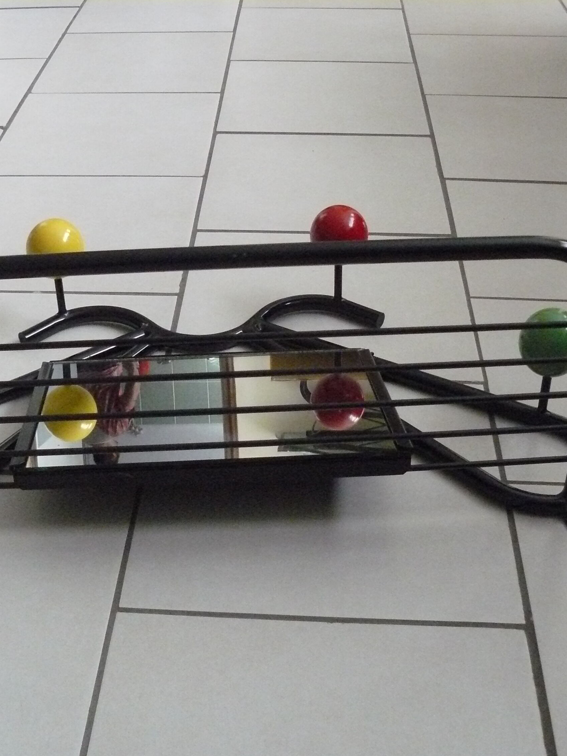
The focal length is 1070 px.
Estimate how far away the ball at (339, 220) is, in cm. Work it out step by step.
Opposite edges: (310, 229), (367, 228)
Actual size ≈ 6.1 cm
Size in pixels = √((367 - 310)² + (229 - 228)²) = 57 px
Depth = focal length · actual size / size in pixels = 1070 · 6.1 / 57 = 114.5 cm
